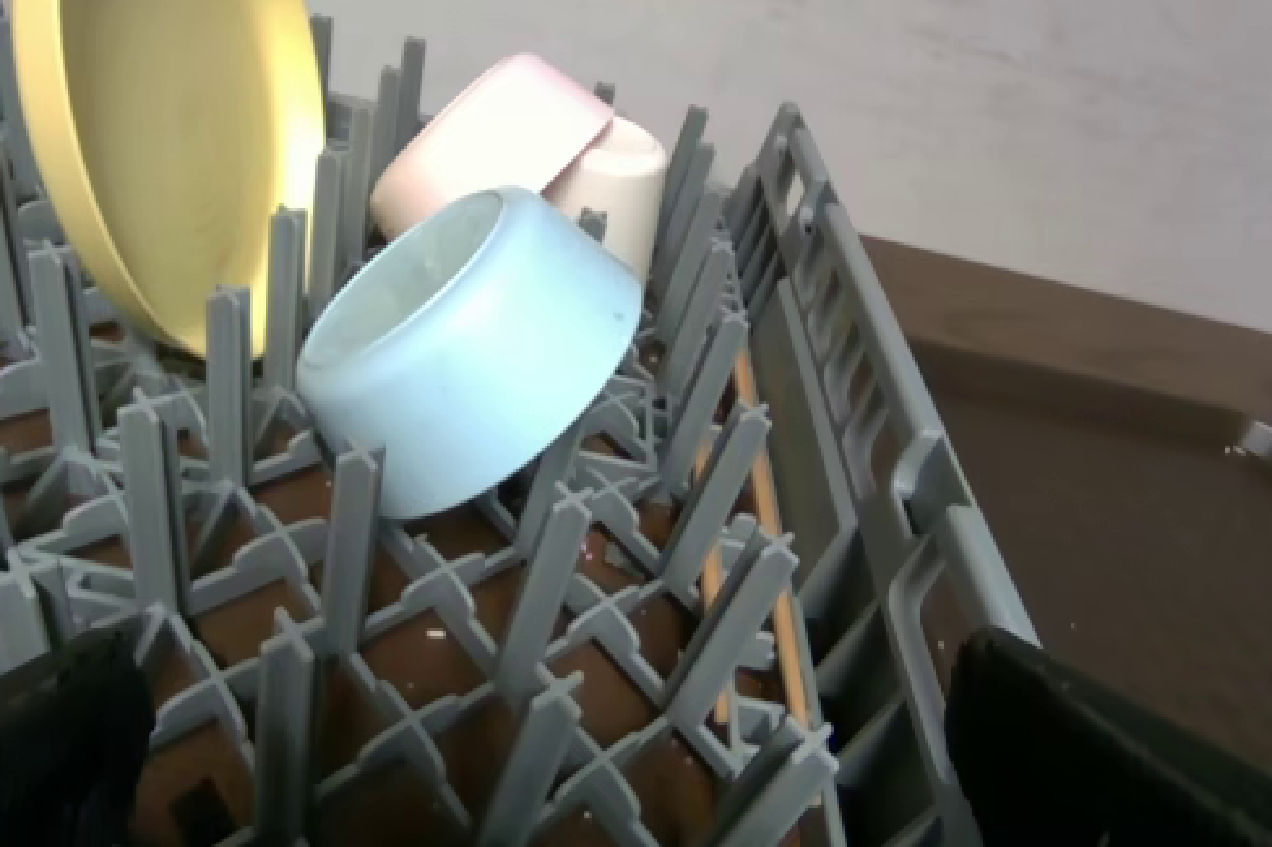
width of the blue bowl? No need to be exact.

0.10 m.

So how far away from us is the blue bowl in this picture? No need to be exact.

0.22 m.

